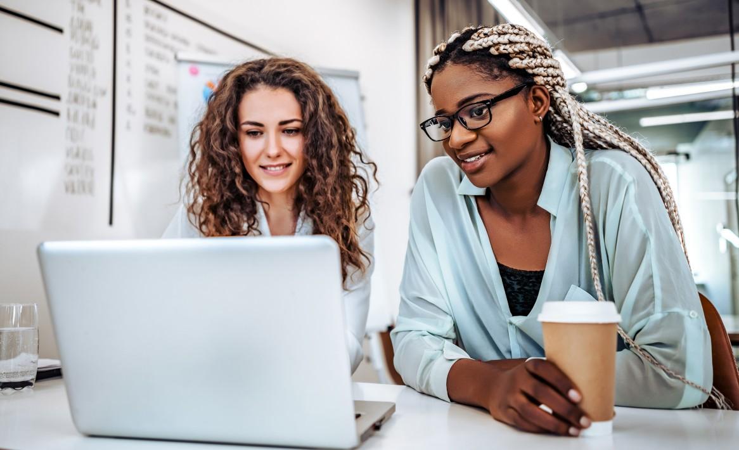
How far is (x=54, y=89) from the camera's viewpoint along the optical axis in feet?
6.30

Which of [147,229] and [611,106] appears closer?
[147,229]

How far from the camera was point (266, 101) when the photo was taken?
163 centimetres

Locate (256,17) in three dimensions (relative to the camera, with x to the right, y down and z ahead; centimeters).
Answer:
(-54, -99, 285)

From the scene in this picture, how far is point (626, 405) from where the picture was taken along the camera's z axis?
0.91 metres

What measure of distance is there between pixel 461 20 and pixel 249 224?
3.07 meters

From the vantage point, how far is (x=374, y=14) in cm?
384

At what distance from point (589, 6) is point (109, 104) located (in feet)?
12.5

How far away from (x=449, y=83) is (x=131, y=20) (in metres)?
1.55

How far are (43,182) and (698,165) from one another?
4.52 meters

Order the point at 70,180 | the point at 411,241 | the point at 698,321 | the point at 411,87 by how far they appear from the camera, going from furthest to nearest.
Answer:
the point at 411,87
the point at 70,180
the point at 411,241
the point at 698,321

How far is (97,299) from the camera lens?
0.65 meters

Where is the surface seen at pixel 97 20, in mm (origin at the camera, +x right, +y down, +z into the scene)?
(-944, -711, 2068)

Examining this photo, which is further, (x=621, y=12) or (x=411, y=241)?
(x=621, y=12)

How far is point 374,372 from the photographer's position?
355cm

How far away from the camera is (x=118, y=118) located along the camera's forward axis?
2135 mm

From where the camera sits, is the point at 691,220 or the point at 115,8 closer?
the point at 115,8

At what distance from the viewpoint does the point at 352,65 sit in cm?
353

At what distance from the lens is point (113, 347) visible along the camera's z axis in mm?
654

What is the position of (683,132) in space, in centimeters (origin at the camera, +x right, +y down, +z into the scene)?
(257, -75, 487)

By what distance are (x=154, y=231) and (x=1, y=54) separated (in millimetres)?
769

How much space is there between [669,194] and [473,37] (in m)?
0.49

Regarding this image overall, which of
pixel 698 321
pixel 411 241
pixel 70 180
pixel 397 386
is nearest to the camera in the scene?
pixel 698 321
